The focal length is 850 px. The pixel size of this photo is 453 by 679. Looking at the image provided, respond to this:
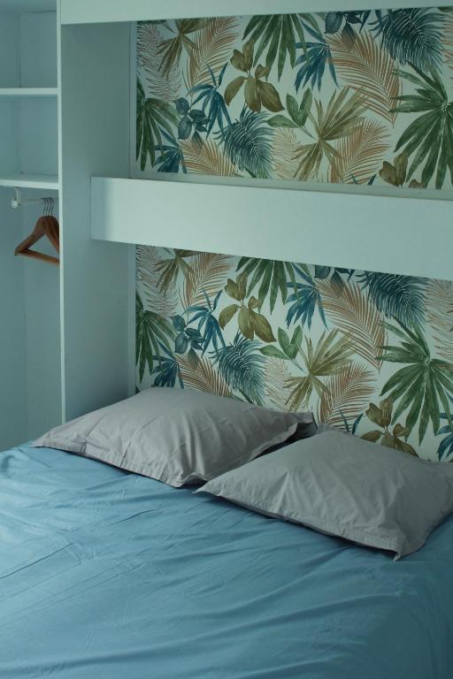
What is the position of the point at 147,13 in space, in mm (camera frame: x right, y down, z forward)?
(-251, -1035, 2686)

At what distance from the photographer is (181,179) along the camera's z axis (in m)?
3.13

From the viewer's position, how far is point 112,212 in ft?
10.1

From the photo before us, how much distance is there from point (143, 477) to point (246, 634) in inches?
35.1

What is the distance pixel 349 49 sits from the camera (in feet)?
8.84

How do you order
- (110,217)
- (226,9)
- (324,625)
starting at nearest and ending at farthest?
(324,625) → (226,9) → (110,217)

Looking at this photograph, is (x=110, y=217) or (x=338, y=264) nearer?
(x=338, y=264)

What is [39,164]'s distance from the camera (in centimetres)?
347

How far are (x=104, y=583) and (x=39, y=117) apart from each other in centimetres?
206

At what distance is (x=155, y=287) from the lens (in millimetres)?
3299

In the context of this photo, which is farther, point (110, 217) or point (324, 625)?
point (110, 217)

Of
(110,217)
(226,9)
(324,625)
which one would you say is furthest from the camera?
(110,217)

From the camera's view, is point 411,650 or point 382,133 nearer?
point 411,650

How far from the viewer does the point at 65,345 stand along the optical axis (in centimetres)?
312

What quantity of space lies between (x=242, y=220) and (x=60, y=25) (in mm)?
939

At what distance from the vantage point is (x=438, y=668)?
1990 mm

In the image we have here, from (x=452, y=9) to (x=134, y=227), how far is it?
4.19ft

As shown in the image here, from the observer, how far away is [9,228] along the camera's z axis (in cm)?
351

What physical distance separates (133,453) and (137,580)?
68 centimetres

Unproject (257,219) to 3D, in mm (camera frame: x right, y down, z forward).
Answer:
(102, -389, 2744)

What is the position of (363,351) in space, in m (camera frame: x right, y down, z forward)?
(0.46, 0.04, 2.83)

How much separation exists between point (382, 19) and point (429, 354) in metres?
1.05

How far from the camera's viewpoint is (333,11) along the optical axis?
2.45 metres
